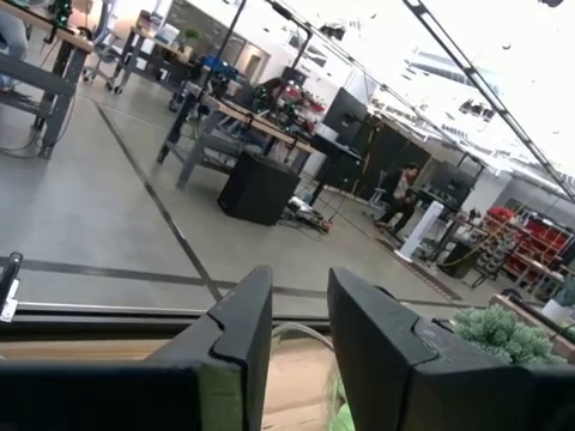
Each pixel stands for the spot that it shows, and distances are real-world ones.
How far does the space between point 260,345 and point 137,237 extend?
2.377 meters

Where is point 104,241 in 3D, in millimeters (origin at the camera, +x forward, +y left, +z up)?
(2083, 1005, -141)

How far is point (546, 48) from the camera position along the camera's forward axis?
359.4cm

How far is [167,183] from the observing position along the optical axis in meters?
3.289

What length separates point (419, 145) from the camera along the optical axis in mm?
4899

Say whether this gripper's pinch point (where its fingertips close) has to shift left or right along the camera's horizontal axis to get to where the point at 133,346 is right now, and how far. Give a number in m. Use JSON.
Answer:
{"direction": "left", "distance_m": 0.143}

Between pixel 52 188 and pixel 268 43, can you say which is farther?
pixel 268 43

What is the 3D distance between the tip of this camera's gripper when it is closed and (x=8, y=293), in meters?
0.321

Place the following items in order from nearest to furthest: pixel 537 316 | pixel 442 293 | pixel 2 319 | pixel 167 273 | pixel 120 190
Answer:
pixel 2 319 < pixel 537 316 < pixel 167 273 < pixel 120 190 < pixel 442 293

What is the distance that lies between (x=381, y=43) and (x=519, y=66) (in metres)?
1.460

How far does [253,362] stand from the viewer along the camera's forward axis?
6.9 cm

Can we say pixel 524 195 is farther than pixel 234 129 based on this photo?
Yes

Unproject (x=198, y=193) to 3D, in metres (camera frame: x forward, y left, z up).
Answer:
(3.439, 0.799, 0.198)

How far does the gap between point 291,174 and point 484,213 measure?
2.658 metres

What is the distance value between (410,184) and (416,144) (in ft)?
1.703

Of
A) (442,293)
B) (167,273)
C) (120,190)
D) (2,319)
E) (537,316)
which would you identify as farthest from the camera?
(442,293)

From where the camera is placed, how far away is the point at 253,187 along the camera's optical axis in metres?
3.223

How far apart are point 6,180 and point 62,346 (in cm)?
236.3

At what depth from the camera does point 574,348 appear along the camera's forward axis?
1364 millimetres

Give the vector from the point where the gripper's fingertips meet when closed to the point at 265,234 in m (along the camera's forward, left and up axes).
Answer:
(3.207, 0.198, -0.138)

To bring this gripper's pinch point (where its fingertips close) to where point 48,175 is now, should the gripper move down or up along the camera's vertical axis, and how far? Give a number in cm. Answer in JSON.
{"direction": "up", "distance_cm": 28.1}

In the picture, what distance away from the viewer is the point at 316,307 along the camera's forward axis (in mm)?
2565

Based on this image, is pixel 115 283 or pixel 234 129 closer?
pixel 115 283

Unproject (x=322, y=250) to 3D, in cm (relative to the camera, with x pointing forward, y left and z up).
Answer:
(365.0, -32.5, -33.0)

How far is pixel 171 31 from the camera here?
423.2cm

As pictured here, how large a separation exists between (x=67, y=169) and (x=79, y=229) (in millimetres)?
791

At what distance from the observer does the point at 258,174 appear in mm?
3183
